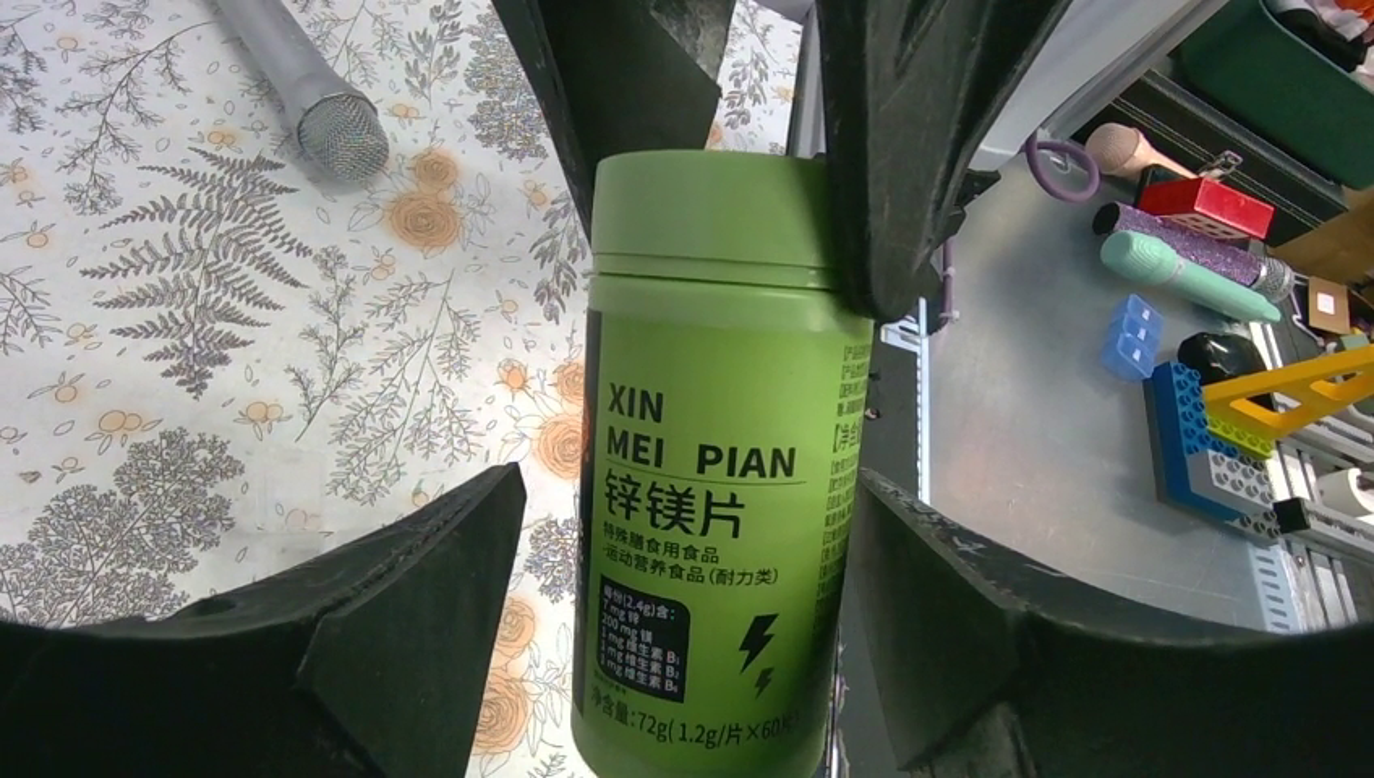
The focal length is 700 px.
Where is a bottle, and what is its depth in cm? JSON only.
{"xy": [728, 339], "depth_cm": 10.0}
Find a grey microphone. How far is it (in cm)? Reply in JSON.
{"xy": [331, 112], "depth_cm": 39.5}
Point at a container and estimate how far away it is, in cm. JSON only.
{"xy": [1246, 64], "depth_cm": 70.1}
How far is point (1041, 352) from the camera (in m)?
0.602
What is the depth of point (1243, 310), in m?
0.710
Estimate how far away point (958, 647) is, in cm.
8.5
